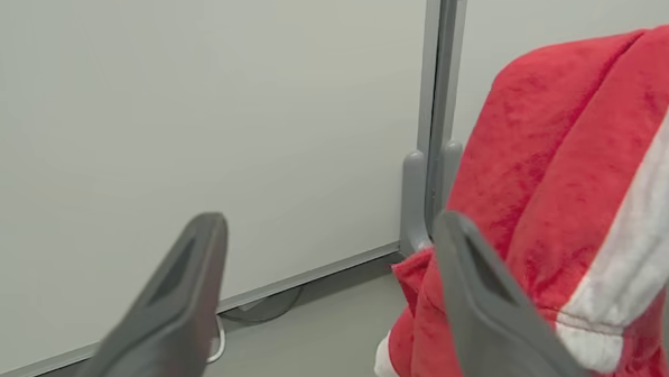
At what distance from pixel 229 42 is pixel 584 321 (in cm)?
57.5

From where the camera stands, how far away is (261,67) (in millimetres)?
690

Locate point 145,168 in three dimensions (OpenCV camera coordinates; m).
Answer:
(-0.230, -0.024, 0.669)

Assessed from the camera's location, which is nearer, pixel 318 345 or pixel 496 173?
pixel 496 173

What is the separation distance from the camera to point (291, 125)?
743mm

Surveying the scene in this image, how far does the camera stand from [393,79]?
79.5cm

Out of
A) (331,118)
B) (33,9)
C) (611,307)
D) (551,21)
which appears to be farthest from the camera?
(551,21)

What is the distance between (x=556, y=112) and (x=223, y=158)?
0.56 m

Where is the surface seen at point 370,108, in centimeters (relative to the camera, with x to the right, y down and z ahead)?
(5.4, -11.7, 79.5)

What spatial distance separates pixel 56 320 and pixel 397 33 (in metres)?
0.59

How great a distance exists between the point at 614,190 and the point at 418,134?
69.8cm

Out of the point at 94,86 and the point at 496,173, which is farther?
the point at 94,86

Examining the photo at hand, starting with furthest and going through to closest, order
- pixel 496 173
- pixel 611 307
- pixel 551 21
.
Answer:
pixel 551 21 > pixel 496 173 > pixel 611 307

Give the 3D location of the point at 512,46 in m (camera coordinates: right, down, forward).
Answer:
(0.289, -0.229, 0.873)

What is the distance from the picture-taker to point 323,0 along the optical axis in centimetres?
69.3

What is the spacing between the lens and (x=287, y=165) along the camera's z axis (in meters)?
0.77

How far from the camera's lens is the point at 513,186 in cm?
20.1

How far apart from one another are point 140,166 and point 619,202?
1.951ft

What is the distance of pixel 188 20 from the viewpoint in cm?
62.4

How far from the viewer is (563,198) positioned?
18.0cm

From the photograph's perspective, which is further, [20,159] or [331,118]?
[331,118]

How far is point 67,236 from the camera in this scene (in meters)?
0.66

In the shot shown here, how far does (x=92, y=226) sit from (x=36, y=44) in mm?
220
